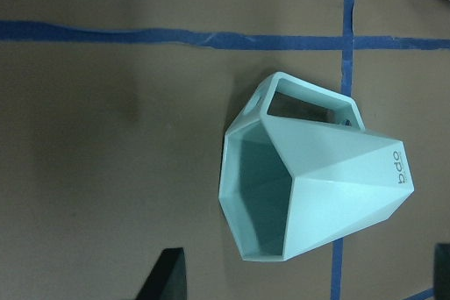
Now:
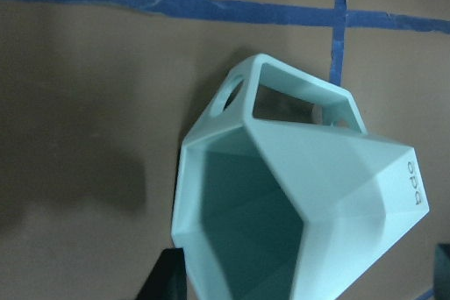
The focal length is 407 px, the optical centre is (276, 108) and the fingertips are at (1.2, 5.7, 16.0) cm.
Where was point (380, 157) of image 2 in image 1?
[364, 145]
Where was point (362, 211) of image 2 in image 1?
[342, 179]
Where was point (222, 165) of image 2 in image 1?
[252, 150]
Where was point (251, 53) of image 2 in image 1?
[274, 71]
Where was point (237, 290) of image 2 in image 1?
[263, 238]
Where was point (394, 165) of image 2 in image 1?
[378, 152]
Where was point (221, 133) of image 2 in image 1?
[248, 126]
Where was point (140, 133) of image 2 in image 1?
[197, 126]
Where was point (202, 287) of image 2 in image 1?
[238, 233]
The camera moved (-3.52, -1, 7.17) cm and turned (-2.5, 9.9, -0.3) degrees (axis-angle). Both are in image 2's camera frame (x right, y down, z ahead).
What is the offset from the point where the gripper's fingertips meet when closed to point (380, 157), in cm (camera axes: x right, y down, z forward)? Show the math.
Same point in image 1: (364, 145)
Lens distortion: small
Corrected for the turn = (364, 145) rotated by (2.5, -9.9, 0.3) degrees = (292, 127)
Parallax in x = 292 − 380 = -88 px
Pixels from centre = 292 − 276 = 16 px
Depth = (focal length × move right − pixels from centre × move ahead) ÷ parallax = (407 × (-3.52) − 16 × 7.17) ÷ (-88) = (-1432.64 − 114.72) ÷ (-88) = -1547.36 ÷ (-88) = 17.6 cm
Right of the camera = (x − centre x) × depth ÷ focal length = (380 − 276) × 17.6 ÷ 407 = 4.5 cm
Down from the camera = (y − centre y) × depth ÷ focal length = (157 − 108) × 17.6 ÷ 407 = 2.1 cm
Offset = (right, down, depth) − fingertips = (4.5, 2.1, 17.6) − (1.2, 5.7, 16.0) = (3.3, -3.6, 1.6) cm
Would the fingertips close on that exact spot? no
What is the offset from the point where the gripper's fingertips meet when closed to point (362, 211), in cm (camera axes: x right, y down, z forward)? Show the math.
Same point in image 1: (342, 179)
Lens distortion: small
Corrected for the turn = (342, 179) rotated by (2.5, -9.9, 0.3) degrees = (271, 160)
Parallax in x = 271 − 362 = -91 px
Pixels from centre = 271 − 276 = -5 px
Depth = (focal length × move right − pixels from centre × move ahead) ÷ parallax = (407 × (-3.52) − (-5) × 7.17) ÷ (-91) = (-1432.64 − (-35.85)) ÷ (-91) = -1396.79 ÷ (-91) = 15.3 cm
Right of the camera = (x − centre x) × depth ÷ focal length = (362 − 276) × 15.3 ÷ 407 = 3.2 cm
Down from the camera = (y − centre y) × depth ÷ focal length = (211 − 108) × 15.3 ÷ 407 = 3.9 cm
Offset = (right, down, depth) − fingertips = (3.2, 3.9, 15.3) − (1.2, 5.7, 16.0) = (2.0, -1.8, -0.7) cm
Would the fingertips close on that exact spot? no
